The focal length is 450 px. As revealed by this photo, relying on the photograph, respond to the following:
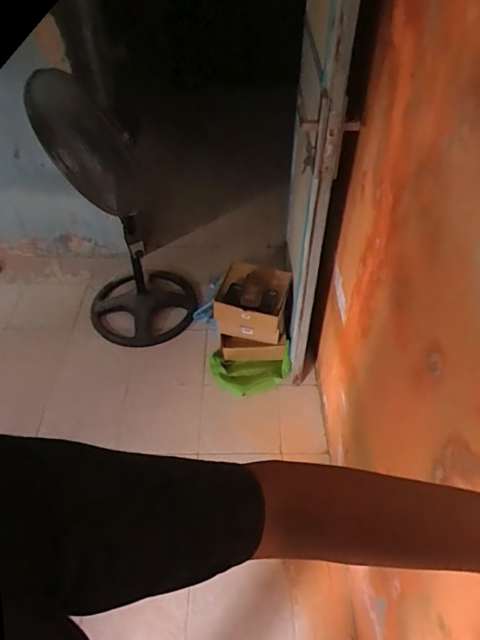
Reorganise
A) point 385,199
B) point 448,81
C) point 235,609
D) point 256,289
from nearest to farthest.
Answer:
point 448,81
point 385,199
point 235,609
point 256,289

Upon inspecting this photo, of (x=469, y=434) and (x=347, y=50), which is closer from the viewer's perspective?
(x=469, y=434)

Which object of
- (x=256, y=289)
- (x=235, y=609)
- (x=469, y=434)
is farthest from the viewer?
(x=256, y=289)

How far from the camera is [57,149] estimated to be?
1405 millimetres

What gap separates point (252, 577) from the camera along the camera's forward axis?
129.7 cm

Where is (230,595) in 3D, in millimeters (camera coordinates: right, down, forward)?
(-26, 779, 1279)

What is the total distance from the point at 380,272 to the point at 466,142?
403mm

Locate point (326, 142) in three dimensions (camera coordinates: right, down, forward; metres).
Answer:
(0.205, -0.420, 1.068)

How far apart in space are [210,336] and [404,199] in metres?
1.19

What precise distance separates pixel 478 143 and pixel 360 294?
0.58 metres

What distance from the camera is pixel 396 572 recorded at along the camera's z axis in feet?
2.92

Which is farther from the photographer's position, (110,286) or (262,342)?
(110,286)

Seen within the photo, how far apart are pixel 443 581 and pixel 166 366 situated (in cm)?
136.6

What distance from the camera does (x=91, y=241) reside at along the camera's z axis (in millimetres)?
2173

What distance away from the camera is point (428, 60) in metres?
0.83

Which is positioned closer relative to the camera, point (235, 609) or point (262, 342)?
point (235, 609)

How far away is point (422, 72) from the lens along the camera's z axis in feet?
2.79

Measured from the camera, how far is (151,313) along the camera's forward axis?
202.6cm

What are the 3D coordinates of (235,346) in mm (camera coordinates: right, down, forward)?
(-19, 106, 1800)

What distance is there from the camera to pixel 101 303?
2.04 m

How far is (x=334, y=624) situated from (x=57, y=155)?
160.0 centimetres

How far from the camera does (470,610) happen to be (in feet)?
1.94

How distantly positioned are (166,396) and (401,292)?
1228 millimetres
